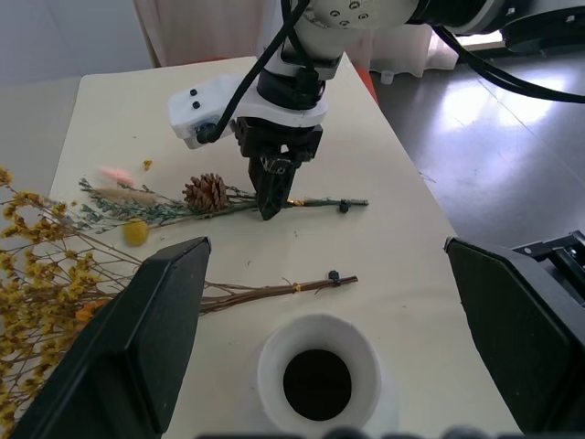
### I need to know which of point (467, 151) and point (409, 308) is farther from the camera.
Point (467, 151)

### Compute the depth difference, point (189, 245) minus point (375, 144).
Around -345 mm

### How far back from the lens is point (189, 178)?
Around 410 mm

